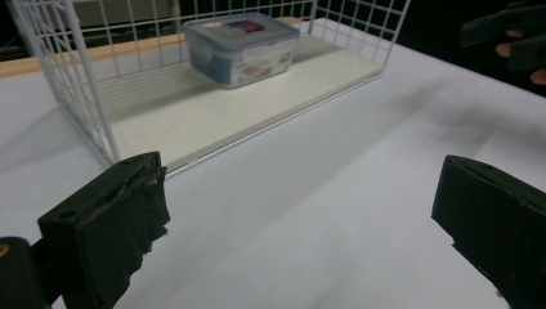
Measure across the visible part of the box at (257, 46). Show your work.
True size ~ 13.1 cm
Endpoints: (189, 58), (297, 40)
Size in the image = sqrt((297 - 189)**2 + (58 - 40)**2) = 109 px
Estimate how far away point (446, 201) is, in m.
0.087
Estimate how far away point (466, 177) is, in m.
0.079
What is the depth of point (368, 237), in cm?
20.6
